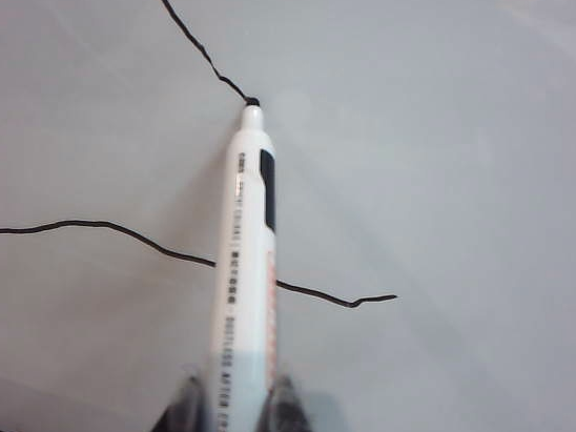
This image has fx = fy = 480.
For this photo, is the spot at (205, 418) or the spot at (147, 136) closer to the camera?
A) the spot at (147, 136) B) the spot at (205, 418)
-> B
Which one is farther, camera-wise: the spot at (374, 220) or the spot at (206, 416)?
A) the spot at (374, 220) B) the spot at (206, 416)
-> A
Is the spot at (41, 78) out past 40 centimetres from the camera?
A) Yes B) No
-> B
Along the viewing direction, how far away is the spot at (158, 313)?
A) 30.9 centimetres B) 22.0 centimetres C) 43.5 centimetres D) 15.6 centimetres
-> B
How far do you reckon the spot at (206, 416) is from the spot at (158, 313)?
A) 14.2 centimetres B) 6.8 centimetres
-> A
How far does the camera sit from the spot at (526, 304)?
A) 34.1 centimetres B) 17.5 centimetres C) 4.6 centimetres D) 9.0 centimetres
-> B
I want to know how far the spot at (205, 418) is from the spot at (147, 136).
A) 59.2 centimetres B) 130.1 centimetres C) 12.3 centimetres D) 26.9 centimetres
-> C
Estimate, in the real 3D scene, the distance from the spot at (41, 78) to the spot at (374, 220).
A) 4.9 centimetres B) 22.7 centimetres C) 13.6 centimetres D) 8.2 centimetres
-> C
